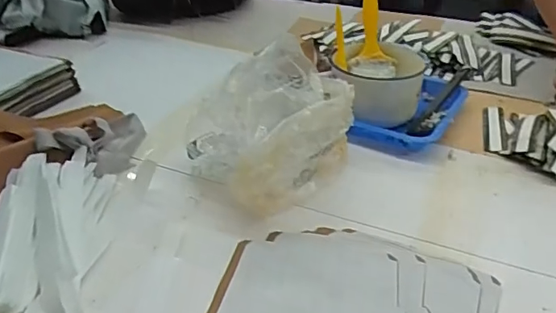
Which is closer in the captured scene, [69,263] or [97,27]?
[69,263]

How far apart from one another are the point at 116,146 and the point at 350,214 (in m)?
0.318

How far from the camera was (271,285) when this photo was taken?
0.487 metres

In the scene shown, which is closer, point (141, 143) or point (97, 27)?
point (141, 143)

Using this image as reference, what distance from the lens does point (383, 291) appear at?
0.477 m

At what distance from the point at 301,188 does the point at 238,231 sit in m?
0.101

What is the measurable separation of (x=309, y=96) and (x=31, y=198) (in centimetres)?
34.3

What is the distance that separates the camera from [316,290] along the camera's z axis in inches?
18.96

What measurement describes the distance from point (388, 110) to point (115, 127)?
390 millimetres

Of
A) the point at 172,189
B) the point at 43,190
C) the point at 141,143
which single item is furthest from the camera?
the point at 141,143

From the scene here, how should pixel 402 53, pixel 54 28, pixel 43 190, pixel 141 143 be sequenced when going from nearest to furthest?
pixel 43 190 < pixel 141 143 < pixel 402 53 < pixel 54 28

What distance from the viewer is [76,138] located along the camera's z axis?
2.101 feet

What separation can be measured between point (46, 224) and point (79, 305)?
0.353 feet

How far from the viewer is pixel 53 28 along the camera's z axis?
0.953m

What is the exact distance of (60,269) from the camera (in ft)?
1.539

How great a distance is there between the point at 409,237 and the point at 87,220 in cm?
35.5

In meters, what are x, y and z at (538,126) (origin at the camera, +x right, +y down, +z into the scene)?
(0.365, -0.042, 0.702)

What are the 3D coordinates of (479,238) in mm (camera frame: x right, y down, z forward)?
(223, 91, 557)

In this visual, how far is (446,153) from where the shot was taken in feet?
2.233

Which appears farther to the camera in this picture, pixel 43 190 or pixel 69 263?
pixel 43 190

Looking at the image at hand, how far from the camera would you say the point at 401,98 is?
2.402ft

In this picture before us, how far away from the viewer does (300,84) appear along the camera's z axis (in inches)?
25.38

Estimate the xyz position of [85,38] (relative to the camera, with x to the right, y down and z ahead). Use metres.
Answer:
(-0.375, -0.229, 0.973)
